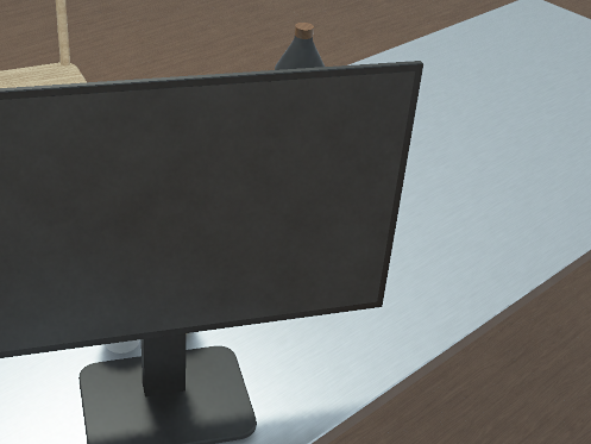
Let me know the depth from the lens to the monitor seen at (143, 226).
approximately 41.9 inches
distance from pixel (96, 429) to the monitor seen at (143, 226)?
approximately 11.9 inches
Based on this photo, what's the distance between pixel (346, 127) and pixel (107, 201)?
approximately 11.1 inches
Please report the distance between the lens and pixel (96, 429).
approximately 47.0 inches
